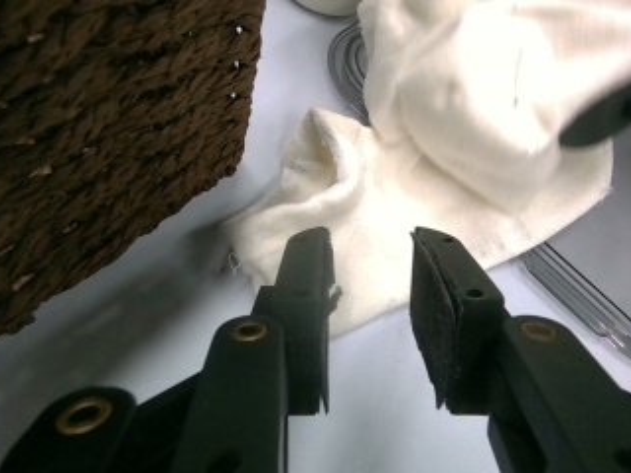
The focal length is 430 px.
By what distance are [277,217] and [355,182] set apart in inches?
0.95

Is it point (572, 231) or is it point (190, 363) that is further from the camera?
point (572, 231)

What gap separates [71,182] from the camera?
9.3 cm

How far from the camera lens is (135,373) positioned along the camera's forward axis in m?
0.123

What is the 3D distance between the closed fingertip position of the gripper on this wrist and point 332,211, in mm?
17

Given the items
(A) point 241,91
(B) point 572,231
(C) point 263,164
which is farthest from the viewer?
(B) point 572,231

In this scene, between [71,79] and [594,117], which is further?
[594,117]

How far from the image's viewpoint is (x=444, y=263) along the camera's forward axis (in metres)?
0.082

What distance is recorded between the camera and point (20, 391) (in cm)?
11.5

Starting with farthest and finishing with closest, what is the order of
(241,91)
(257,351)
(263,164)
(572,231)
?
1. (572,231)
2. (263,164)
3. (241,91)
4. (257,351)

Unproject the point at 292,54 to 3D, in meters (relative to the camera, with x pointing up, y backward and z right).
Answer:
(0.080, -0.186, -0.010)

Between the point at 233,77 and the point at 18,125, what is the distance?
55 millimetres

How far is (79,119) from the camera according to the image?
0.271ft

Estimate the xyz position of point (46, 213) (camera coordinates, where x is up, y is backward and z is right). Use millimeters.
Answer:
(5, -98, -61)

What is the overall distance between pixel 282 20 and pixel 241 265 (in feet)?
0.394

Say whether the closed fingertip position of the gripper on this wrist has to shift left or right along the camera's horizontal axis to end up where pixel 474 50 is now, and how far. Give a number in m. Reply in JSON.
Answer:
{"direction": "right", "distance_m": 0.034}

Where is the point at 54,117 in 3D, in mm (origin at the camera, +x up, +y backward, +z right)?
(21, -75, -45)

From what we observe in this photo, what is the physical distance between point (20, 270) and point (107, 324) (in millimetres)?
31

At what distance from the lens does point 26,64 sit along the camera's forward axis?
0.063 metres

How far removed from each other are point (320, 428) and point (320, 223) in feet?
0.205

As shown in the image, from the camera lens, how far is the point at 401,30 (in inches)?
5.32

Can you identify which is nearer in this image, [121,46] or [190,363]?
[121,46]

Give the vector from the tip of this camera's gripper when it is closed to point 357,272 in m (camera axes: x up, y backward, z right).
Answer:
(-0.004, -0.017, -0.001)

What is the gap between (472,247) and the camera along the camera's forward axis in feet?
0.524

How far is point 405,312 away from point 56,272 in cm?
10.7

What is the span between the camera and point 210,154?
0.134 metres

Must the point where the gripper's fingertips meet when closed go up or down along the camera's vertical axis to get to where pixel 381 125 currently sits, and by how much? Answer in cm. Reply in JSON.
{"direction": "up", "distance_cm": 4.6}
